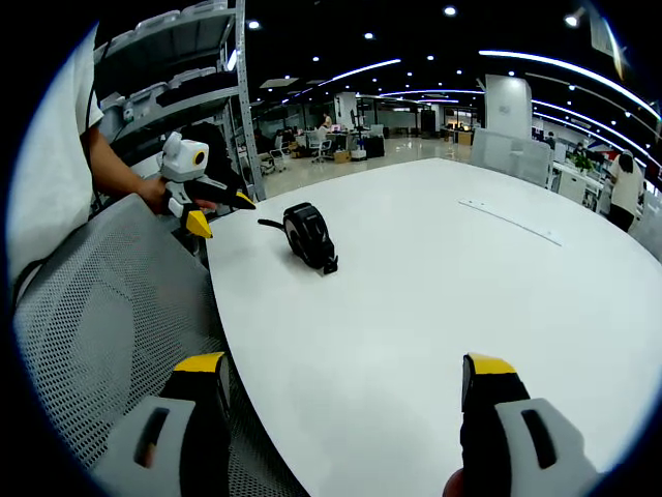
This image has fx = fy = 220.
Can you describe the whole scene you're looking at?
I'm looking over a white table with a black object and a thin, pale strip on it, with gripper fingers tipped in yellow at the bottom of my view. To the left, someone is holding another yellow-tipped gripper near metal shelving. Behind the table is a large office with desks, chairs, people and bright strip lights on a dark ceiling.
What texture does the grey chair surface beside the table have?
It has a mesh texture full of tiny holes.
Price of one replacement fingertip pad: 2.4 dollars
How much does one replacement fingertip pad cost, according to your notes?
One replacement fingertip pad costs 2.4 dollars.
Give me the range from the camera to the tape measure near (309,234).
The distance between the lens and the tape measure near (309,234) is 0.310 m.
What is the distance between the camera and the surface at (256,174)?
The distance from the camera to the surface at (256,174) is 1.011 m.
How far is the surface at (231,112) from me, looking through this camera?
The surface at (231,112) lies at roughly 1.194 m from the camera.
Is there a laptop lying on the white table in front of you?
No, there isn't.
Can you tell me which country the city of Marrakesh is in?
Marrakesh is in Morocco.
